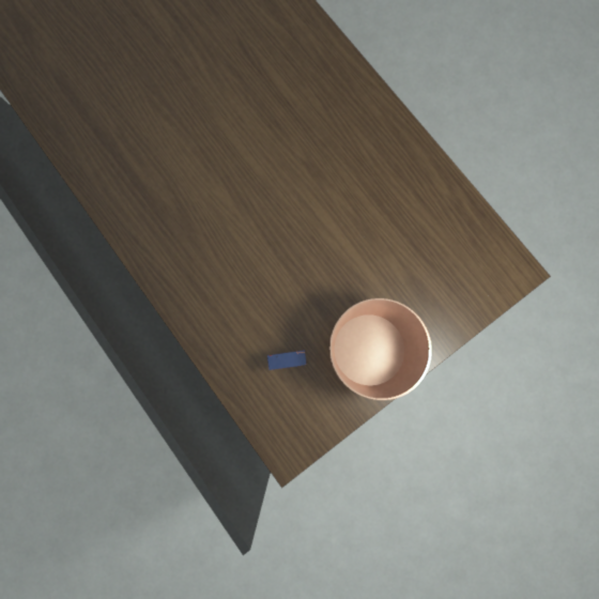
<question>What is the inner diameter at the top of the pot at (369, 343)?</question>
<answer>9.6 in.</answer>
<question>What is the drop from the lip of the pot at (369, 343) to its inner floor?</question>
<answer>6.7 in.</answer>
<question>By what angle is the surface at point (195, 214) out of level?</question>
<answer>0 degrees.</answer>
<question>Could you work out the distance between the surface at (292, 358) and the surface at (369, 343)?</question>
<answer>9.3 in.</answer>
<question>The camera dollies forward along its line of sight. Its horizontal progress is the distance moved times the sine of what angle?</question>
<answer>8 degrees.</answer>
